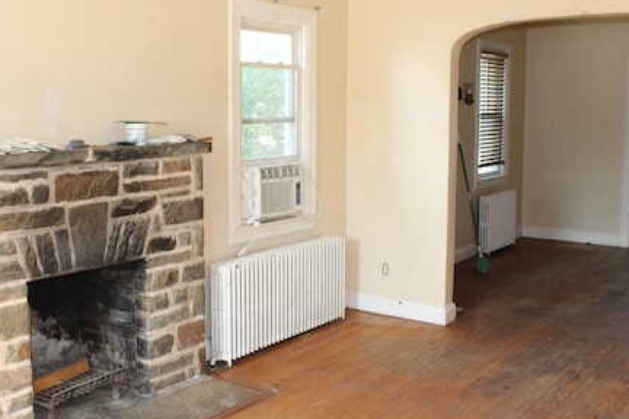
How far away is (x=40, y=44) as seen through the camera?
3640 millimetres

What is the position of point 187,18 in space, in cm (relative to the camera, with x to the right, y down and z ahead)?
(-78, -118, 447)

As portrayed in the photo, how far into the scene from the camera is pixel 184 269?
4347 millimetres

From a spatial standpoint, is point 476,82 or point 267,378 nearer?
point 267,378

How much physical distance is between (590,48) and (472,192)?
95.0 inches

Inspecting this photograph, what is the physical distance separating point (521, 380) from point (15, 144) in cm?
327

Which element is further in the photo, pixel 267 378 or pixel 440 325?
pixel 440 325

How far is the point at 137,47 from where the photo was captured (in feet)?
13.7

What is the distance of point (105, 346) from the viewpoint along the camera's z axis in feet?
14.3

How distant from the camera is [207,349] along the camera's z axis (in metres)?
4.78

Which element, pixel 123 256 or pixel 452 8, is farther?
pixel 452 8

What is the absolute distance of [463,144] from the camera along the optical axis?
8.00m

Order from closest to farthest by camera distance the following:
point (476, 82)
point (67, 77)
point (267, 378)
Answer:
point (67, 77)
point (267, 378)
point (476, 82)

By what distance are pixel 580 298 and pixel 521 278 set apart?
80 cm

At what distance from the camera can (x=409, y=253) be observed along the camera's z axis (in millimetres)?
5916

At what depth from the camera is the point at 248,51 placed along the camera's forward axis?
16.6ft

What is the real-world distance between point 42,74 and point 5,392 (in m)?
1.58

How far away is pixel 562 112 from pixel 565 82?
14.6 inches

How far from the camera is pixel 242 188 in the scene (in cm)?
503

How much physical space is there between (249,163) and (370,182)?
1250 millimetres

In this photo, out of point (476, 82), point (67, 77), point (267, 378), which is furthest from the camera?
point (476, 82)

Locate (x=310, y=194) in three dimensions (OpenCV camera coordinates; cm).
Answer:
(-3, -12, 568)

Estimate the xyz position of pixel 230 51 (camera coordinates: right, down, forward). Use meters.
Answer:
(-0.55, -1.04, 4.80)
